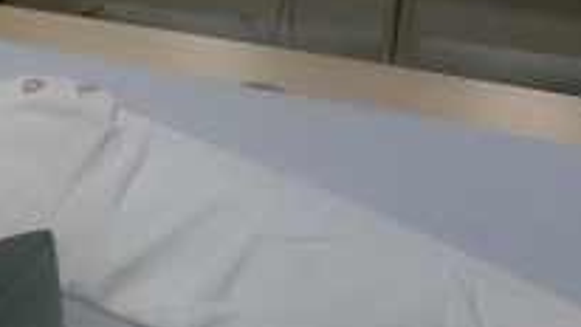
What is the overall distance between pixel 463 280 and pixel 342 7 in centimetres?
132.0

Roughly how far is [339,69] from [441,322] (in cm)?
26.4

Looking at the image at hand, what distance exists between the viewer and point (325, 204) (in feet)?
0.938

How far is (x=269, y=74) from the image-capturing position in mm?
449

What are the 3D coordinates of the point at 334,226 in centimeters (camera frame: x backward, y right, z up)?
(-27.4, 2.0, -2.9)

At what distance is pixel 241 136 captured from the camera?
340 mm

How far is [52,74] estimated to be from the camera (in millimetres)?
398

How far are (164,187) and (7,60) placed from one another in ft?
0.623

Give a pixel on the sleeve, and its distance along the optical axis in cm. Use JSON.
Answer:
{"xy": [362, 297], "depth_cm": 23.8}

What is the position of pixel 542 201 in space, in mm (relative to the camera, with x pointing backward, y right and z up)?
(-292, 121, -19)

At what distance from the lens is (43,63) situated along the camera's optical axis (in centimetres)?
41.1

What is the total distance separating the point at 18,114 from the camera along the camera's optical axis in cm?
34.6

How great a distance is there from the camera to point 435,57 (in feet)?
5.447

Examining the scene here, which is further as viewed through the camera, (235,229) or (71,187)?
(71,187)

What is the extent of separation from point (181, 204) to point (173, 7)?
1.424m

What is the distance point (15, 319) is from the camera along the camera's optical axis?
75mm

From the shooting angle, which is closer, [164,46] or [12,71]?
[12,71]

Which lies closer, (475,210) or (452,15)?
(475,210)
